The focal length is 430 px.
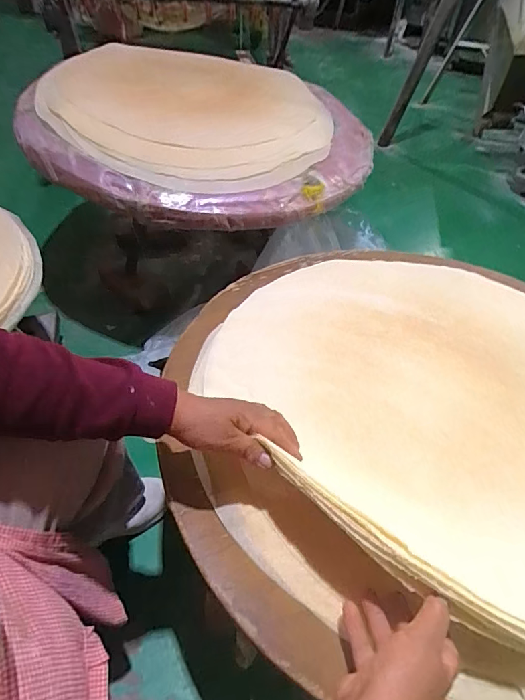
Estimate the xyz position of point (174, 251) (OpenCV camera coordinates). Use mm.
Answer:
(-276, -310, 1358)

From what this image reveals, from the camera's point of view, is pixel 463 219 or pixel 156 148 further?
pixel 463 219

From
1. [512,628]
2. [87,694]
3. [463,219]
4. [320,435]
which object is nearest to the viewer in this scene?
[512,628]

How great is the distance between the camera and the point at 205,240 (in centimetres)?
139.6

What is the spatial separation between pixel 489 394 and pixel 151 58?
3.893 ft

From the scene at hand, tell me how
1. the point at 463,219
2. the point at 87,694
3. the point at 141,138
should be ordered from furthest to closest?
the point at 463,219 → the point at 141,138 → the point at 87,694

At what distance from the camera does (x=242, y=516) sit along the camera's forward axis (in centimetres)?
48.4

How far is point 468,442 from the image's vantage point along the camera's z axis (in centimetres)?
53.2

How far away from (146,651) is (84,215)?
1.21 m

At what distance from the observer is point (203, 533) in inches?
18.53

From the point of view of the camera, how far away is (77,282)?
1.30 m

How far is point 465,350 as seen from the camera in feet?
2.12

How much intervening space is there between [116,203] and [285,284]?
0.38 metres

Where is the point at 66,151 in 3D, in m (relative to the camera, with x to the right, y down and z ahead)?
(-0.374, -0.379, 0.826)

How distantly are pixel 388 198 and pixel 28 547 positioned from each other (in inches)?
65.05

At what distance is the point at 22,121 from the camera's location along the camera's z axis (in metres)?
0.91

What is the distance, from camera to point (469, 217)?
1.76 m

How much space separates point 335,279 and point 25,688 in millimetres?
653

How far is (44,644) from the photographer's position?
13.85 inches

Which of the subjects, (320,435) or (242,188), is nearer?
(320,435)

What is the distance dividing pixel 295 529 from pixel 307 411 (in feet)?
0.46

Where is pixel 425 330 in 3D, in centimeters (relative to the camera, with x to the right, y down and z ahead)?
(25.2, -2.9, 66.8)

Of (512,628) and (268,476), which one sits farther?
(268,476)
